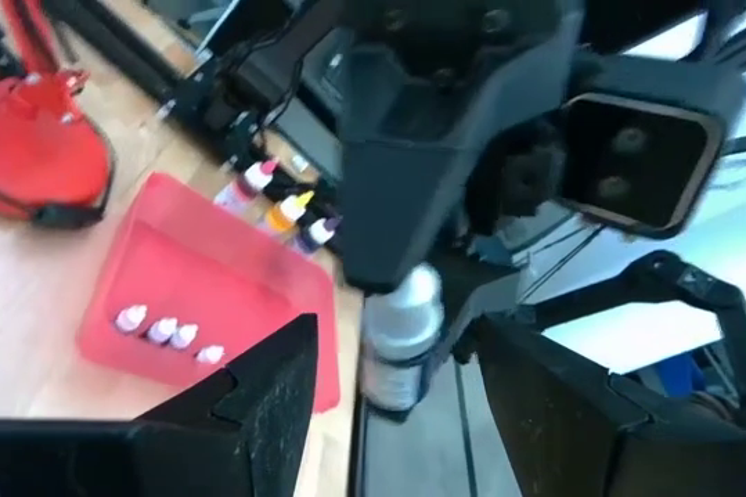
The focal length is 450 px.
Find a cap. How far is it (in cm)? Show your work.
Pixel: (258, 173)
Edge pixels: (249, 185), (274, 160)
Size in the image = √((274 − 249)² + (185 − 160)²) = 35 px
Physical size ≈ 4.2 cm
Depth = focal length × physical size ÷ size in the image = 450 × 4.2 ÷ 35 = 54.0 cm
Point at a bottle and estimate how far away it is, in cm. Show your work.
Pixel: (403, 314)
Edge pixels: (363, 330), (435, 344)
Size in the image = √((435 − 363)² + (344 − 330)²) = 73 px
Physical size ≈ 1.7 cm
Depth = focal length × physical size ÷ size in the image = 450 × 1.7 ÷ 73 = 10.5 cm
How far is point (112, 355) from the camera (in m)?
0.357
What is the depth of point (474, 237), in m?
0.181
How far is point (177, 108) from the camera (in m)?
0.594
